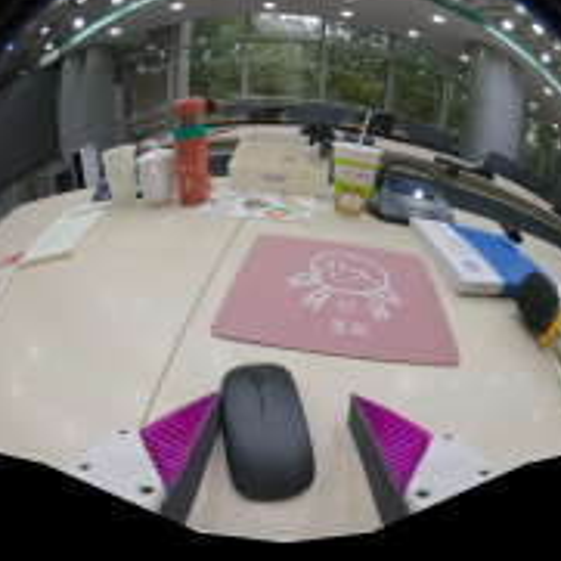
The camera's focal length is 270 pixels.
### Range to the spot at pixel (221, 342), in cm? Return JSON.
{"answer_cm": 24.8}

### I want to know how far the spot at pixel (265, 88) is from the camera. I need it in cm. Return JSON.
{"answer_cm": 385.9}

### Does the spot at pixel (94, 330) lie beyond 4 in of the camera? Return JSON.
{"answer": true}

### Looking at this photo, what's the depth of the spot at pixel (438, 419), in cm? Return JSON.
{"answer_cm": 17.9}

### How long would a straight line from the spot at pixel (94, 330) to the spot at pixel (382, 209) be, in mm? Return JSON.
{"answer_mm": 510}

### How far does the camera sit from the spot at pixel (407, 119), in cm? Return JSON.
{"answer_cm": 392.5}

